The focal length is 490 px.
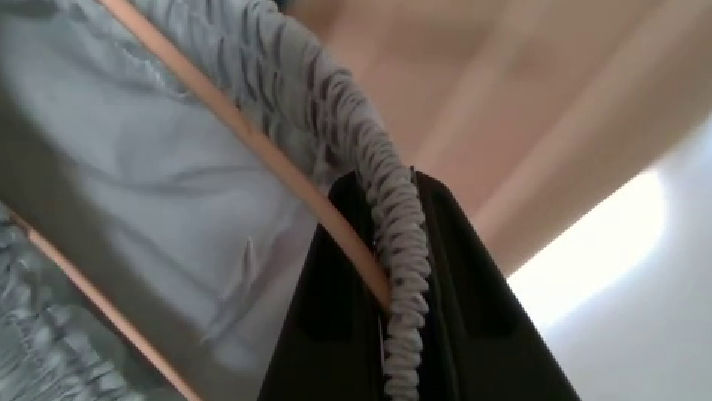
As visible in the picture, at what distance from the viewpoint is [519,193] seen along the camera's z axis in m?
0.957

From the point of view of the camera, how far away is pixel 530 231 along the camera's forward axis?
1.047 meters

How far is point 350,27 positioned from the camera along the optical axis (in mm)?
561

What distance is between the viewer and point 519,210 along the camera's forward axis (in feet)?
3.286

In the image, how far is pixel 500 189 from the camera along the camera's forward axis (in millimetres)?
939

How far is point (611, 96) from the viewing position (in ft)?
2.369

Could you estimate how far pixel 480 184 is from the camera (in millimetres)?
916

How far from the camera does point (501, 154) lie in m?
0.834

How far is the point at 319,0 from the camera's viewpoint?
0.520 metres
